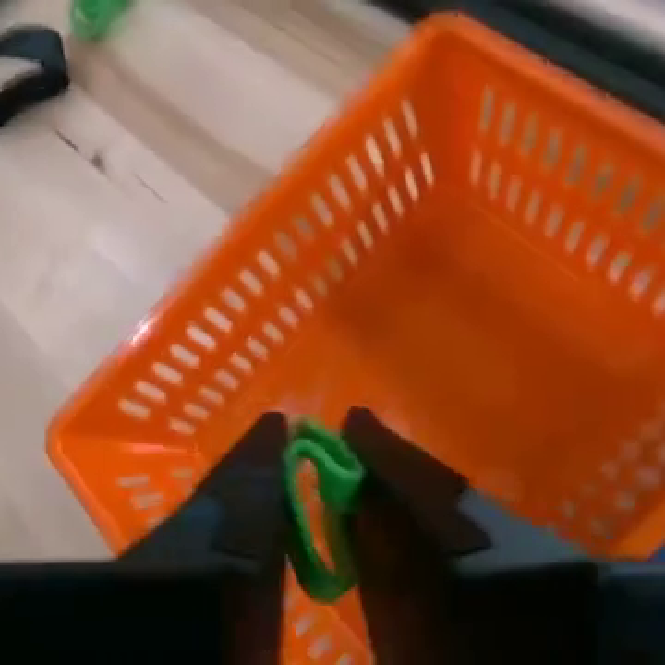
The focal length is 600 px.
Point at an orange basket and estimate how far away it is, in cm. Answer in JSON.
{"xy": [512, 274], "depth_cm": 18.2}
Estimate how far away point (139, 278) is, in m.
0.230
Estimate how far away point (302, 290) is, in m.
0.187
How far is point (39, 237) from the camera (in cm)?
25.2
